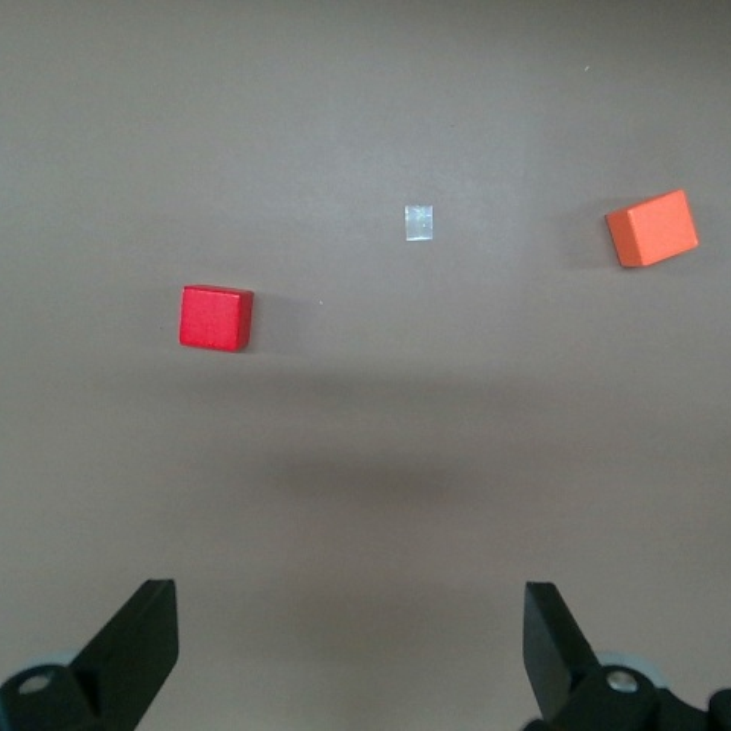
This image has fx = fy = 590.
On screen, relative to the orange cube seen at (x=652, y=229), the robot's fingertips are lower.
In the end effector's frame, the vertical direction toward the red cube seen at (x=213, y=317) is up.
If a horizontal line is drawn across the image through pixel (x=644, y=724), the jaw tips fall above it.
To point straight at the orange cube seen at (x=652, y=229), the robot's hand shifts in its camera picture up.
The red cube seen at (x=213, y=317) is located 37.2 cm from the end effector's fingertips.
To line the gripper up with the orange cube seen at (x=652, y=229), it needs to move 22.6 cm to the right.
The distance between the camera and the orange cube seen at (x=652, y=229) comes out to 48.5 cm.
